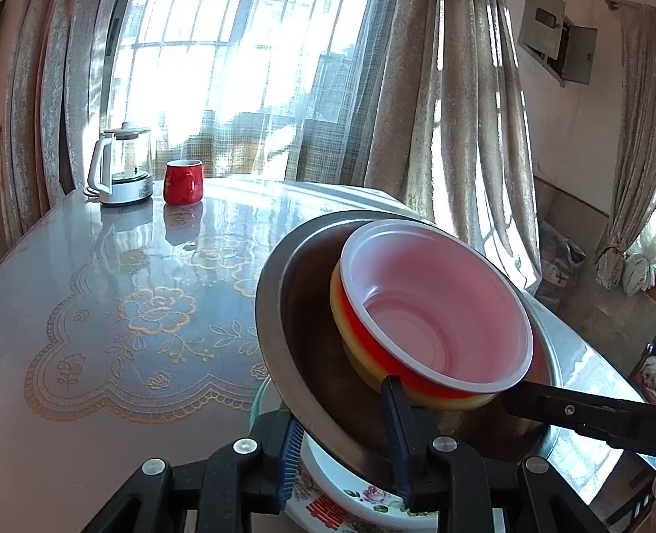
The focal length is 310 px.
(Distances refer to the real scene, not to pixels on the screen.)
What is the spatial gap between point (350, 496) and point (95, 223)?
60.6cm

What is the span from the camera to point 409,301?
0.631 ft

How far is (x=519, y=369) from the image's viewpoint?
121mm

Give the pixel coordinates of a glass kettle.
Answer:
[120, 161]

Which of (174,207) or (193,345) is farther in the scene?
(174,207)

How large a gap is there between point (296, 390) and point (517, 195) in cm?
151.4

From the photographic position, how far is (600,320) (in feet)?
4.717

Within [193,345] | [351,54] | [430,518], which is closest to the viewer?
[430,518]

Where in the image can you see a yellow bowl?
(350, 338)

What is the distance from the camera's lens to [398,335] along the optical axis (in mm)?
178

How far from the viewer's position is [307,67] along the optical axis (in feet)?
3.236

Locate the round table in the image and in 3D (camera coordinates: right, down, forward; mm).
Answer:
[92, 353], at (-227, 75, 225)

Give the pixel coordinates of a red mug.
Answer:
(183, 182)

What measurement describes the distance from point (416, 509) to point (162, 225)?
1.848 ft

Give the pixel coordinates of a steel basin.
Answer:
(294, 314)

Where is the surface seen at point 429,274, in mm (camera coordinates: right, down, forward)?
(65, 4, 193)

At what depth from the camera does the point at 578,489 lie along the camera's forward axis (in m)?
0.163

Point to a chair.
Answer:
(655,341)

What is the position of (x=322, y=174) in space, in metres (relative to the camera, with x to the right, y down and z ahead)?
(-0.024, -0.367, 1.195)

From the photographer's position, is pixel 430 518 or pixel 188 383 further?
pixel 188 383

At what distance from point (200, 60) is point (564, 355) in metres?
1.299

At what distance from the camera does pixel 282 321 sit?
0.389 ft

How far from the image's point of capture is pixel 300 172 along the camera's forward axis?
119.1 cm
